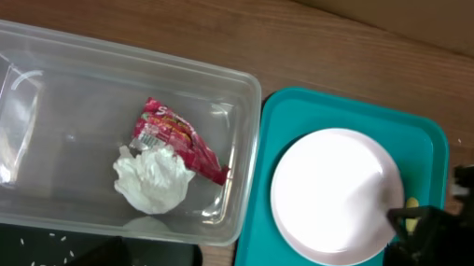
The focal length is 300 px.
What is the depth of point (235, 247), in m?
0.41
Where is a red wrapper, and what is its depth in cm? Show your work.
Position in the image: (160, 127)
Endpoints: (138, 120), (216, 157)
Apparent size = sqrt((216 - 138)**2 + (157 - 120)**2) = 86 px
Physical size ~ 10.7 cm
Distance from the camera = focal length * physical size / apparent size = 300 * 10.7 / 86 = 37.3 cm
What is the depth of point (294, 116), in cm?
44.4
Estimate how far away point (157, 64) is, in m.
0.32
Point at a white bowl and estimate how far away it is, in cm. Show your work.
Position in the image: (337, 184)
Endpoints: (337, 129), (337, 265)
Apparent size = 265 - 129 = 136 px
Physical size ~ 19.5 cm
Distance from the camera = focal length * physical size / apparent size = 300 * 19.5 / 136 = 43.0 cm
